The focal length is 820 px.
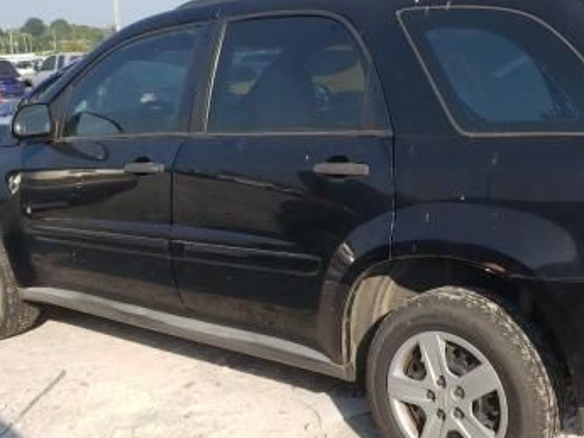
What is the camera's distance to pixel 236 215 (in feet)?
11.0

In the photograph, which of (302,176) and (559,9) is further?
(302,176)

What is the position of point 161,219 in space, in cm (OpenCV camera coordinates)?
(-56, 0, 369)

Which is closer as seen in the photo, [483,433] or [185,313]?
[483,433]

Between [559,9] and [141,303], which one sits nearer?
[559,9]

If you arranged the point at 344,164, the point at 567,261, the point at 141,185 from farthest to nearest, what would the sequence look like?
the point at 141,185 → the point at 344,164 → the point at 567,261

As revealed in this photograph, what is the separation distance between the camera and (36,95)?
4505 mm

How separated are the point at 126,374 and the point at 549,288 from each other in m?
2.38

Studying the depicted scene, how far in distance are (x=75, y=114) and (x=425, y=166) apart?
2.12 m

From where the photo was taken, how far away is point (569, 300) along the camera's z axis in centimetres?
249

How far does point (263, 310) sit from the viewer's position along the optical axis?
133 inches

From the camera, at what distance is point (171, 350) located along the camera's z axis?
14.6 feet

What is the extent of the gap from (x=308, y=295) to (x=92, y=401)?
4.35 ft

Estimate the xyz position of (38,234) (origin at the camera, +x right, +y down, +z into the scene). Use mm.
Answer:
(-1278, 77, 4358)

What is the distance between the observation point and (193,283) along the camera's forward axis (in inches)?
143

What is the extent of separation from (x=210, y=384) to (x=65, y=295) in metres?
0.95

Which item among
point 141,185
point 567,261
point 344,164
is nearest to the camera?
point 567,261

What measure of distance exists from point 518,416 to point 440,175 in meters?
0.83

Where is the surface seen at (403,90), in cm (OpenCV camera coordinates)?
(39, -46, 289)

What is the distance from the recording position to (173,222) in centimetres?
363

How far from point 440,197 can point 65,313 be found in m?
3.19

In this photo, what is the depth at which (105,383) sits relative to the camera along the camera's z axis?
13.4ft

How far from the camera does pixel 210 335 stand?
11.9 ft
